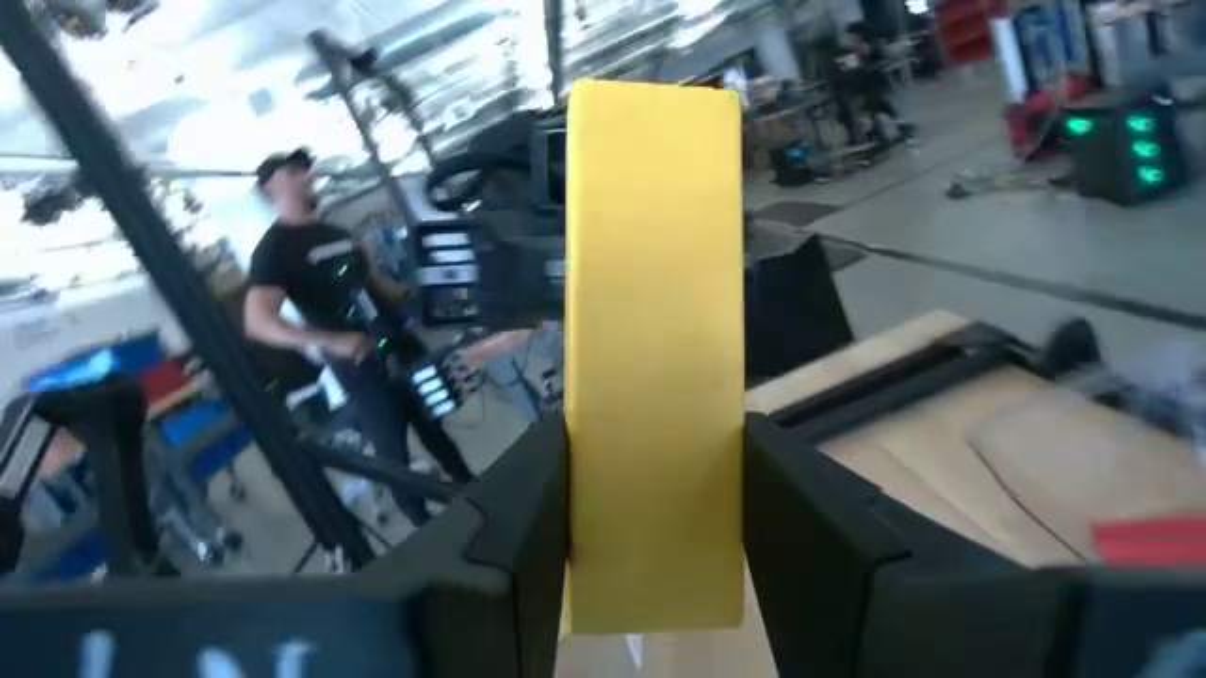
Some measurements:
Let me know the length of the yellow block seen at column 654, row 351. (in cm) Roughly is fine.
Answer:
I'd say 9 cm.
